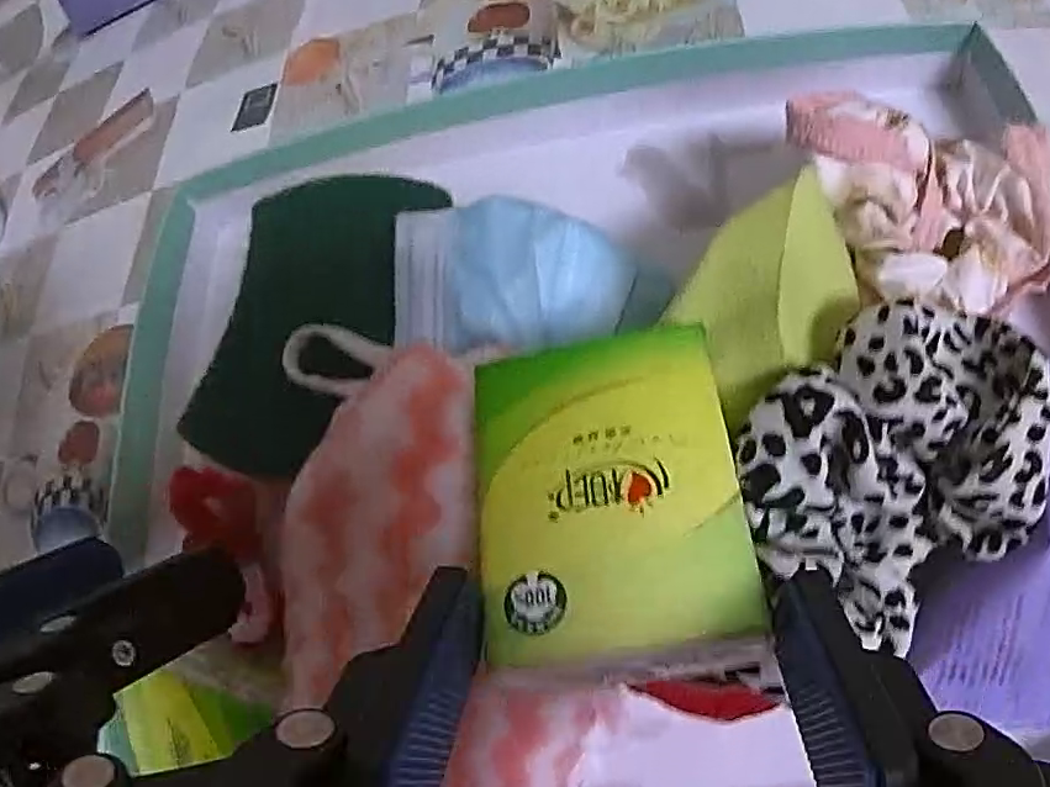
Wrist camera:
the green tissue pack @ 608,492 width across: 4.7 cm
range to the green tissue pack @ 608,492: 13.1 cm
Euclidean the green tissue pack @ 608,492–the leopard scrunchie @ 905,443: 6.1 cm
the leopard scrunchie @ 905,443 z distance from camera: 14.5 cm
